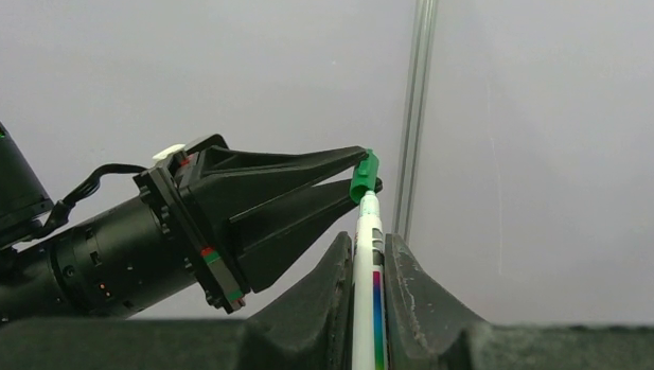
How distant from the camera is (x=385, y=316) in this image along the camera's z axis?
10.9cm

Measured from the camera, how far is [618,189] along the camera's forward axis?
0.65 metres

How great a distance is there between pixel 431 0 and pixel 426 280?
3.016 ft

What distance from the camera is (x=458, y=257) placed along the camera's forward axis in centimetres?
87.0

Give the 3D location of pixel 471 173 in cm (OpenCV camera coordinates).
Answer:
(27.4, -2.2, 84.5)

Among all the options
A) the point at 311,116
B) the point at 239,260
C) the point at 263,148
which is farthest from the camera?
the point at 311,116

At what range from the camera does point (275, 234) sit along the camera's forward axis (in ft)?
0.72

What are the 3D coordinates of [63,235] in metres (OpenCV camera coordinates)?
(-0.133, 0.026, 0.245)

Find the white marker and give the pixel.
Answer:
(368, 289)

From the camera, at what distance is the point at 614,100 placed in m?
0.65

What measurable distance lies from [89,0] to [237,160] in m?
0.47

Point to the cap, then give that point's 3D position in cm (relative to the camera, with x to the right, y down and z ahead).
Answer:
(365,175), at (1.8, -0.4, 21.0)

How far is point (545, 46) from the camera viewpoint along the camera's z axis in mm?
734

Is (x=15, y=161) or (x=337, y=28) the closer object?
(x=15, y=161)

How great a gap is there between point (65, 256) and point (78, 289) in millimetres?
18

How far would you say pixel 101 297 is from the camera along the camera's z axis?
9.25 inches

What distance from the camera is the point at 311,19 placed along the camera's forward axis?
2.550 feet

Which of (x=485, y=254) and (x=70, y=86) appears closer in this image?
(x=70, y=86)

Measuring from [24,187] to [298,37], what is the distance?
59.0 centimetres
